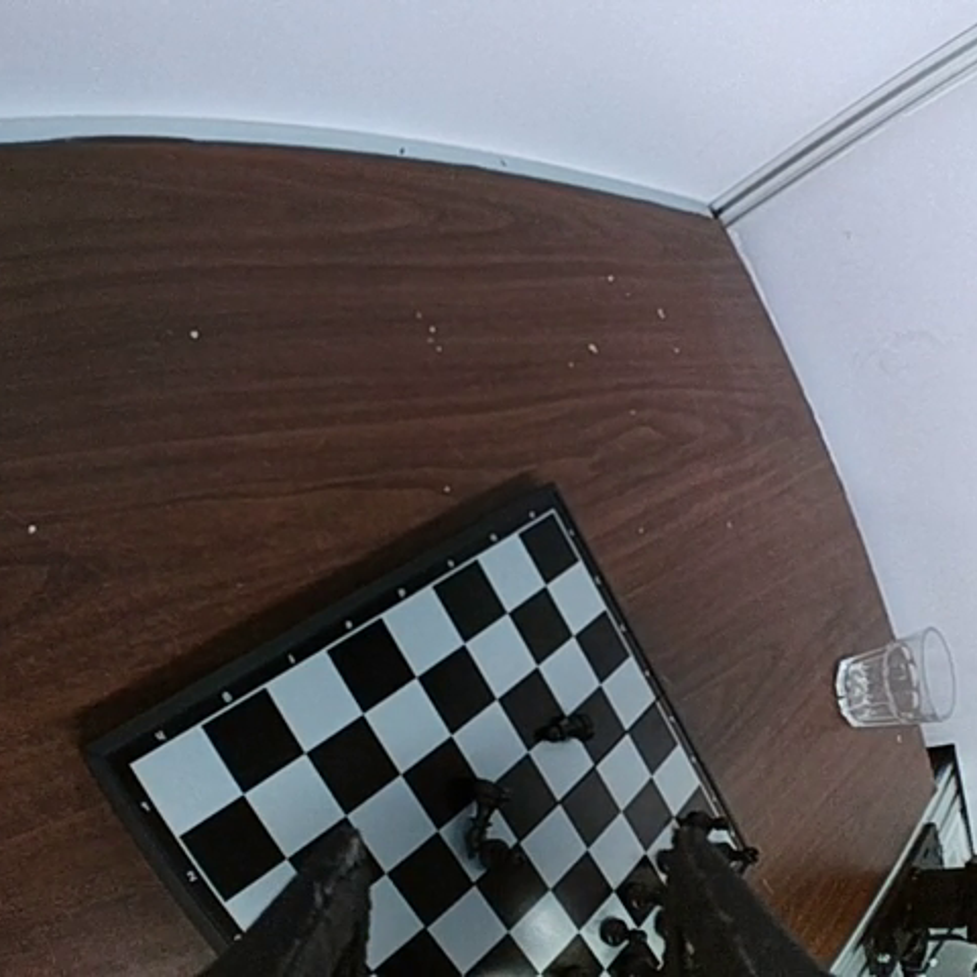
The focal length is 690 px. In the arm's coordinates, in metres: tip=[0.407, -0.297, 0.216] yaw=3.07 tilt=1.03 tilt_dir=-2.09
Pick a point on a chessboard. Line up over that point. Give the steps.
Chessboard: at (424, 691)
Going straight down, the gripper lands at: (233, 818)
Offset right in the picture ≈ 0.082 m
Offset up in the picture ≈ 0.064 m
Picture right, in the arm's axes = (cos(yaw), sin(yaw)) = (cos(3.07), sin(3.07)) = (-0.997, 0.072)
Picture up, in the arm's axes = (-sin(yaw), cos(yaw)) = (-0.072, -0.997)
Move = offset right × picture right + offset up × picture up = 0.082 × (-0.997, 0.072) + 0.064 × (-0.072, -0.997) = (-0.086, -0.058) m
Goal = tip + move = (0.407, -0.297) + (-0.086, -0.058) = (0.321, -0.355) m
Distance to move = √((-0.086)² + (-0.058)²) = 0.104 m
Lined up before the move (within 0.02 m)? 0.104 ≥ 0.02, so no
